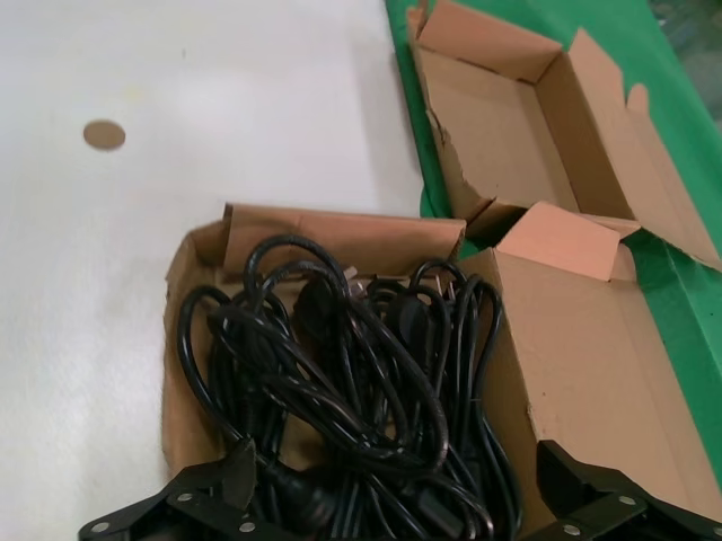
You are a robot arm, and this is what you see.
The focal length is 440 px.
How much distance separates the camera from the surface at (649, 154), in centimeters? Somewhere near 58.6 cm.
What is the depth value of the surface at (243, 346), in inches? Maybe 9.6 in.
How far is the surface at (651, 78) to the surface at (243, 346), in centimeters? My estimate is 77.7 cm.
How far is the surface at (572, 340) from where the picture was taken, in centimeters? About 36.5 cm.
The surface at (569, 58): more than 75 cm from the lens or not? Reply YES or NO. NO
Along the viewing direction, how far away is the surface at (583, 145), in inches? I'd estimate 18.8 in.
